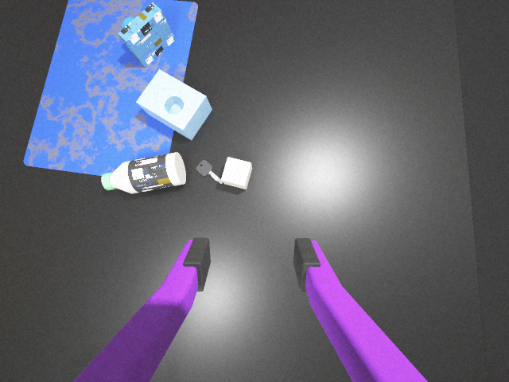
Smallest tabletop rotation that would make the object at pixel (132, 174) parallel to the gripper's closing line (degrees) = 10
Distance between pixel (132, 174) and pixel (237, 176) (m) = 0.170
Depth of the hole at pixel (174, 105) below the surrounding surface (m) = 0.023
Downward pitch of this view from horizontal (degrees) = 81
